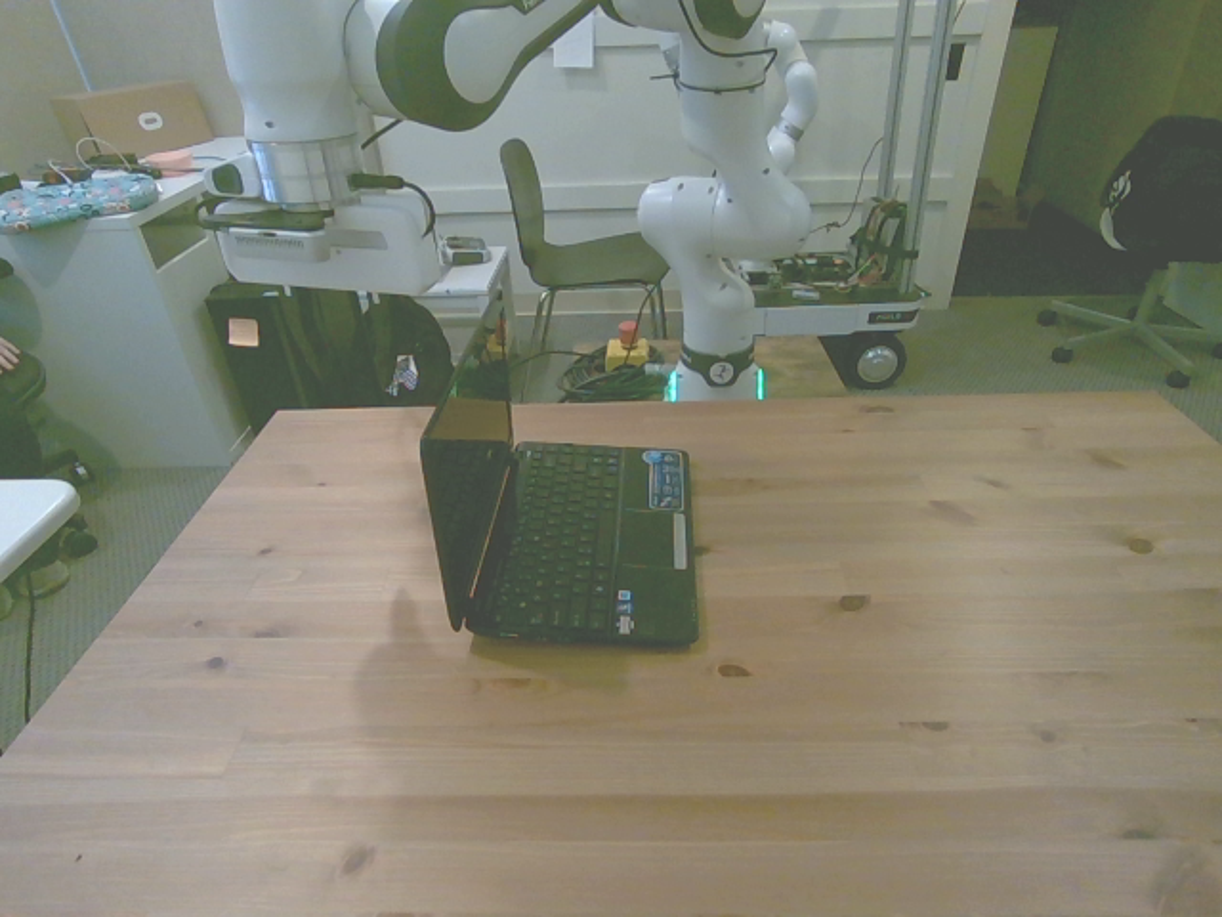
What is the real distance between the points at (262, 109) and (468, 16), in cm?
17.2
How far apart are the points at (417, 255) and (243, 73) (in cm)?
17.4
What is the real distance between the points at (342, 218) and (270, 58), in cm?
12.3
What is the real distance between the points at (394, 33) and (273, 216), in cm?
19.0
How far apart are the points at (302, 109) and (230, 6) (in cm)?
7.6
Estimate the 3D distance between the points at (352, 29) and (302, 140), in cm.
9.3
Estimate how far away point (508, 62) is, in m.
0.591
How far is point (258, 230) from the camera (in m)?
0.652
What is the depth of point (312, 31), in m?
0.551
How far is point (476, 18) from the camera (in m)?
0.554
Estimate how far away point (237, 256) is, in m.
0.669
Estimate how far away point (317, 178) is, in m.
0.593
